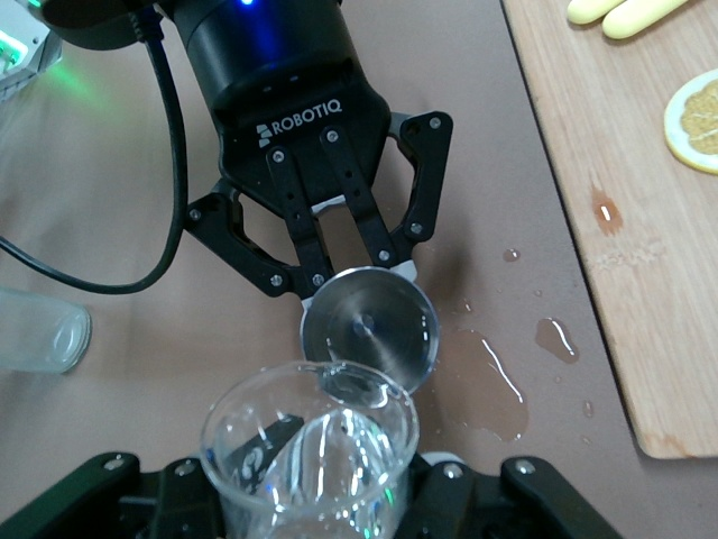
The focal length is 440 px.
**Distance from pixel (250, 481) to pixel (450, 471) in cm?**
approx. 5.1cm

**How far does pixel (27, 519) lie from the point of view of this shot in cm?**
approx. 8.4cm

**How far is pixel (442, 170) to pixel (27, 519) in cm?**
approx. 17.3cm

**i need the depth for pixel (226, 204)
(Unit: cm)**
approx. 19.1cm

